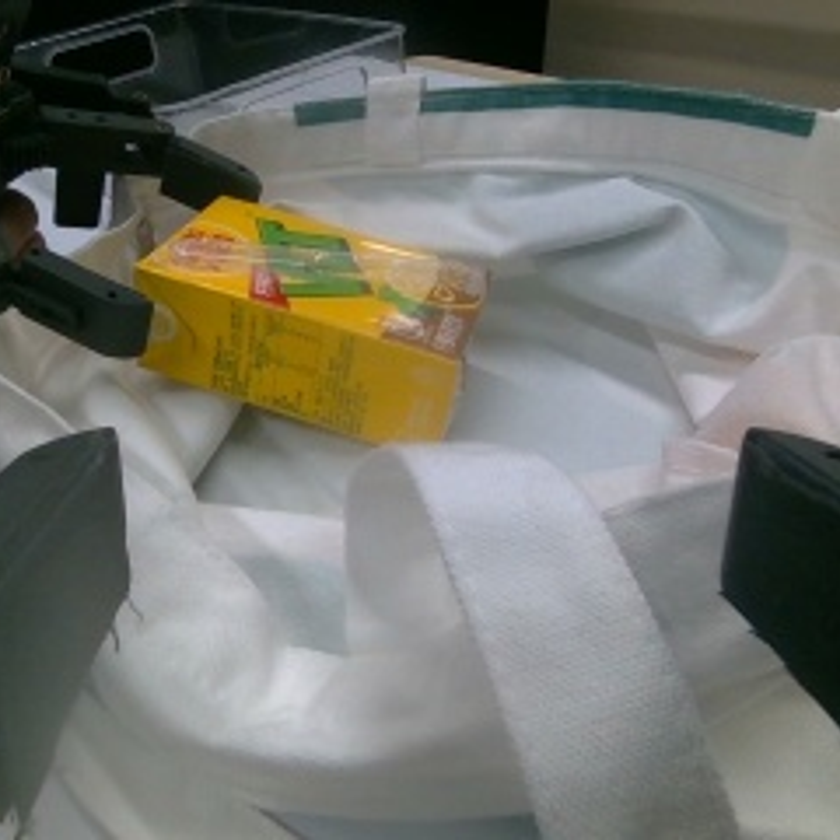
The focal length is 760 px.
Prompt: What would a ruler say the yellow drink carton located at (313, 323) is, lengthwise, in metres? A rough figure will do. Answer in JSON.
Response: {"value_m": 0.10}

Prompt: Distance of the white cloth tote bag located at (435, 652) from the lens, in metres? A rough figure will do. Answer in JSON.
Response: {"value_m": 0.13}

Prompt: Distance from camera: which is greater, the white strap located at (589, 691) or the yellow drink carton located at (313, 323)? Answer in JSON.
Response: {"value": "yellow drink carton"}

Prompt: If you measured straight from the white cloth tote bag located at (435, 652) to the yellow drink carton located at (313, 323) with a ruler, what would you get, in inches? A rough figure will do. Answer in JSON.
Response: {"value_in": 5}

